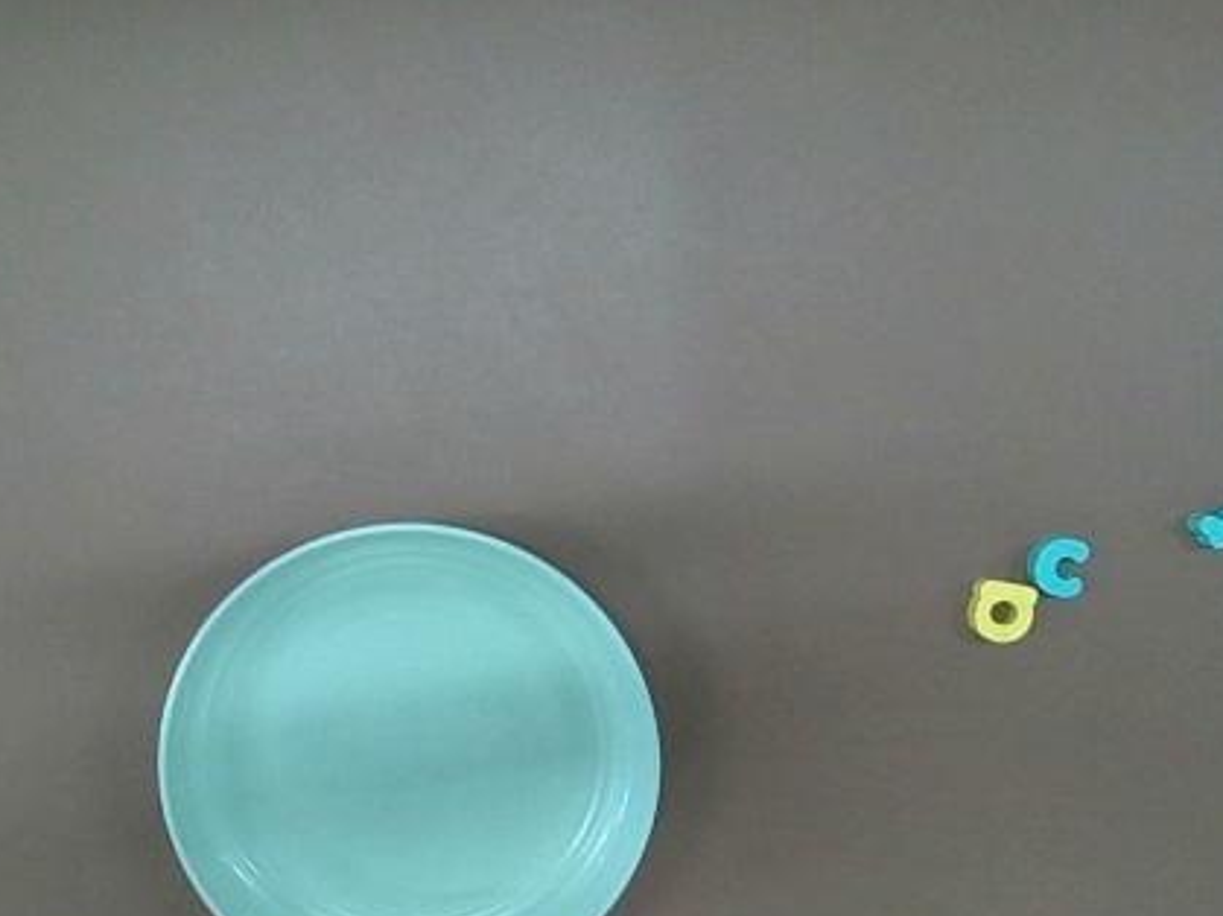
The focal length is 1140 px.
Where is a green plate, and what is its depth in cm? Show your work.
Location: (413, 765)
Opposite edges: (159, 764), (658, 764)
Span in pixels = 658 - 159 = 499 px
Physical span ≈ 19.6 cm
Depth = focal length · physical span / span in pixels = 1140 · 19.6 / 499 = 44.8 cm
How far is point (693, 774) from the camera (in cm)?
47.5
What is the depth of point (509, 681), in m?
0.46
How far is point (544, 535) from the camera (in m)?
0.46
